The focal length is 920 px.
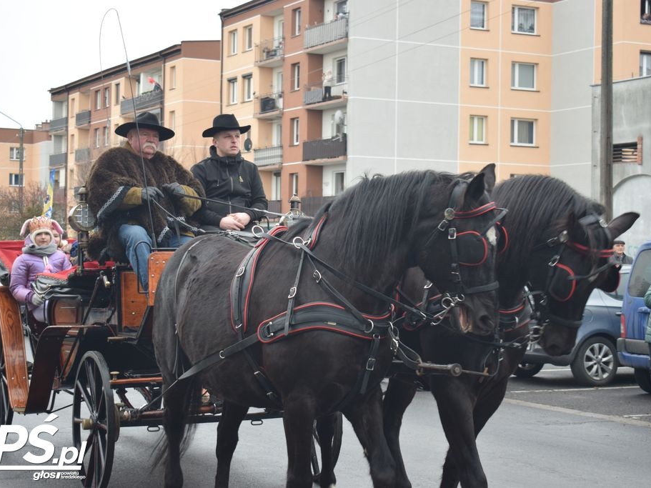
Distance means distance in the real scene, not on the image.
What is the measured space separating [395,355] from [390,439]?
112 cm

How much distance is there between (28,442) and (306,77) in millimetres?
35504

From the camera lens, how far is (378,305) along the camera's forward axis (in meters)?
4.81

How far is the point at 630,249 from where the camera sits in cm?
2737

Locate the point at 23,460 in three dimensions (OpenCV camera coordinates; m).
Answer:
(-2.51, 1.80, 7.60)

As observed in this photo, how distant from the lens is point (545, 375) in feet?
48.6

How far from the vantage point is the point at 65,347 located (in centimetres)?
785

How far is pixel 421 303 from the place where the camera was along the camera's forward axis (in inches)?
218

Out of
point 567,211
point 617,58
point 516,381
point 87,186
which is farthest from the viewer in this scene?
point 617,58

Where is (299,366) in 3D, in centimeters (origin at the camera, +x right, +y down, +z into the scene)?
(-14, 64, 476)

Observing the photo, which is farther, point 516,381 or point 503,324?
point 516,381

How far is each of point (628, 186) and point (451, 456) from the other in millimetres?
23630

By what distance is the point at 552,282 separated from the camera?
555 centimetres

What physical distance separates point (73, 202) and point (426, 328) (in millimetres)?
50878

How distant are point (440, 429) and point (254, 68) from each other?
126 ft

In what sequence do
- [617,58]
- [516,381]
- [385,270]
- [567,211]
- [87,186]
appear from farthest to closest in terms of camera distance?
[617,58] → [516,381] → [87,186] → [567,211] → [385,270]

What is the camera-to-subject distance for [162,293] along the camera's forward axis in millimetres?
6401

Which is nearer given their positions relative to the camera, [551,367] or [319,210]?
[319,210]

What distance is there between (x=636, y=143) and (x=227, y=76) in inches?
1028

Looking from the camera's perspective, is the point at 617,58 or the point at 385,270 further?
the point at 617,58

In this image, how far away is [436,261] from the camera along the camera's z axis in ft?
15.3

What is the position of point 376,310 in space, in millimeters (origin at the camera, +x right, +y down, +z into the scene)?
(269, 348, 4806)

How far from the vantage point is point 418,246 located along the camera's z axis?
4.78 metres
